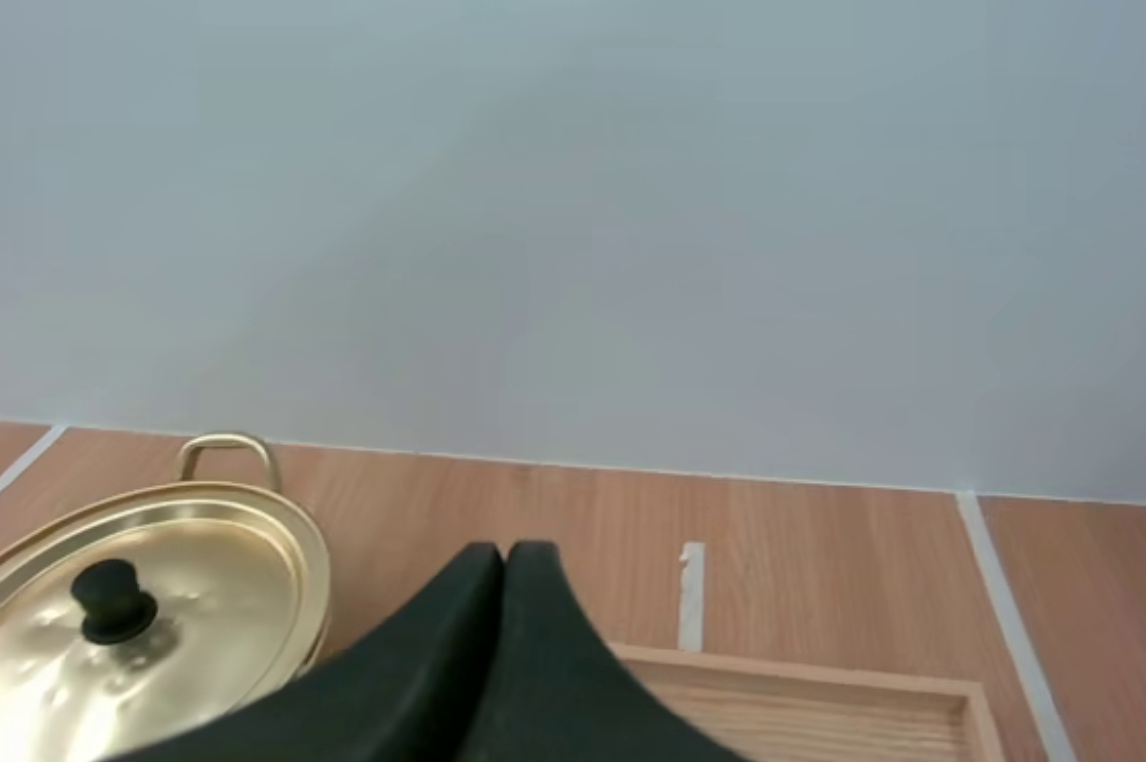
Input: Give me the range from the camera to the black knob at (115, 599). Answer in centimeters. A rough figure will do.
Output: 31 cm.
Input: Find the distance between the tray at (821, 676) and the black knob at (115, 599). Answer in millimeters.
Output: 297 mm.
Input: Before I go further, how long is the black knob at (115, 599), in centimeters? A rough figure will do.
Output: 3 cm.
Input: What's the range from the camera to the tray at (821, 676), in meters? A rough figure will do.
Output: 0.36 m.
